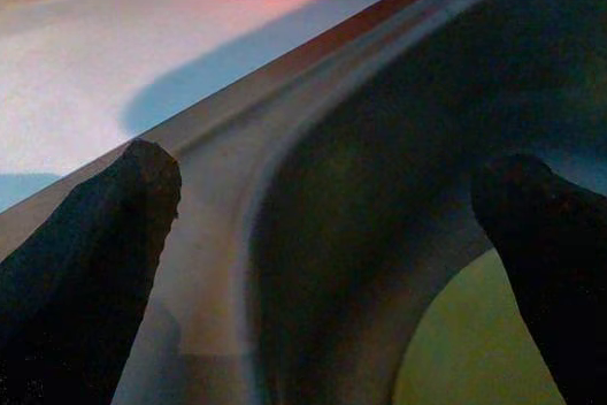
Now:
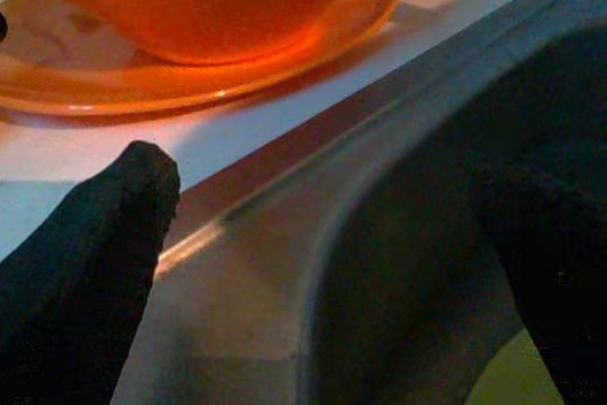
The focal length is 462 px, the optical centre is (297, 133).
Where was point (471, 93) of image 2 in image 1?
[409, 44]
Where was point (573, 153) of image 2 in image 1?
[512, 102]
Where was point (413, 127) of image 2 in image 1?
[352, 74]
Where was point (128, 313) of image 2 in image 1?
on the gripper
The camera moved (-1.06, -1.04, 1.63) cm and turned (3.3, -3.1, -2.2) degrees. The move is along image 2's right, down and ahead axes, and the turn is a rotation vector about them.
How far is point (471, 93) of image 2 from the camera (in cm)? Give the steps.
Same point in image 1: (409, 44)
Lens distortion: small
Corrected for the turn = (409, 44) rotated by (-3.3, 3.1, 2.2) degrees = (438, 75)
Disparity in x = 438 − 471 = -33 px
Pixels from centre = 438 − 297 = 141 px
Depth = (focal length × move right − pixels from centre × move ahead) ÷ disparity = (462 × (-1.06) − 141 × 1.63) ÷ (-33) = (-489.72 − 229.83) ÷ (-33) = -719.55 ÷ (-33) = 21.8 cm
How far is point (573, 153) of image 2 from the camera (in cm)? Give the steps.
Same point in image 1: (512, 102)
Lens distortion: small
Corrected for the turn = (512, 102) rotated by (-3.3, 3.1, 2.2) degrees = (543, 137)
Disparity in x = 543 − 573 = -30 px
Pixels from centre = 543 − 297 = 246 px
Depth = (focal length × move right − pixels from centre × move ahead) ÷ disparity = (462 × (-1.06) − 246 × 1.63) ÷ (-30) = (-489.72 − 400.98) ÷ (-30) = -890.7 ÷ (-30) = 29.7 cm
